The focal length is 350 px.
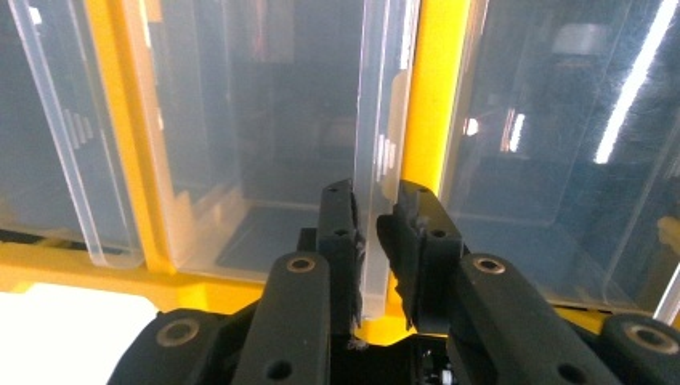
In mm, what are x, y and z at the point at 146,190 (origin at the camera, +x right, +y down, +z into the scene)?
(-66, -1, 119)

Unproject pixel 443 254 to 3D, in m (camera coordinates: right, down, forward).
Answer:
(0.022, 0.013, 0.074)

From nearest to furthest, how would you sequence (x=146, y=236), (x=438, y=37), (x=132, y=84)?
1. (x=438, y=37)
2. (x=132, y=84)
3. (x=146, y=236)

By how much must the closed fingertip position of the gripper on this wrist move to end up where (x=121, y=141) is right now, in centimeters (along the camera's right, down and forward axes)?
(-8.2, -2.3, 0.3)

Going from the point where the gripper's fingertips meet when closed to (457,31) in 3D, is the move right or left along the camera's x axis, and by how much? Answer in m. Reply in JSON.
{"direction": "right", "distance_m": 0.022}

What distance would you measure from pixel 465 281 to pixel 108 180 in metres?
0.120

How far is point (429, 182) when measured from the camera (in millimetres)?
87

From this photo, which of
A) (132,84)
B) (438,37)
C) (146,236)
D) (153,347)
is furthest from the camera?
(146,236)

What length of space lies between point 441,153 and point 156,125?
7.9cm

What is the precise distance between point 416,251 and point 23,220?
0.160 m

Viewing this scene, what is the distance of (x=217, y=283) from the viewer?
12.2cm

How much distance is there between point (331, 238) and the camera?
0.076 metres

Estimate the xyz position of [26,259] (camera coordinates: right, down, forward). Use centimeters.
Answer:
(-12.2, 2.6, 13.5)

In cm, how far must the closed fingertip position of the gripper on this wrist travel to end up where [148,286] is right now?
8.2

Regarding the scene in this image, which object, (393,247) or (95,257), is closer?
(393,247)

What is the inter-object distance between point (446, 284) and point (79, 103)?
12.1 centimetres

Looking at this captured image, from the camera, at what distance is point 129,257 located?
0.132m

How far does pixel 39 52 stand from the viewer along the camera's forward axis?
101 millimetres

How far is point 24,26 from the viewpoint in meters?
0.098

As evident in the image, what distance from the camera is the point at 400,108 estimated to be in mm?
79

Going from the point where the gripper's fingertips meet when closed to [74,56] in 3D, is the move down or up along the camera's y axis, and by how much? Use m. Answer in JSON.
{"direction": "up", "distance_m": 0.047}

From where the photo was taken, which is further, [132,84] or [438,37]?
[132,84]

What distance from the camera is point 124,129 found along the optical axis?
0.373 feet

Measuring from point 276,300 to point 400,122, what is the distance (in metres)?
0.047

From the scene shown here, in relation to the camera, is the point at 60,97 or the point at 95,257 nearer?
the point at 60,97

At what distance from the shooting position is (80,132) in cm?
11.3
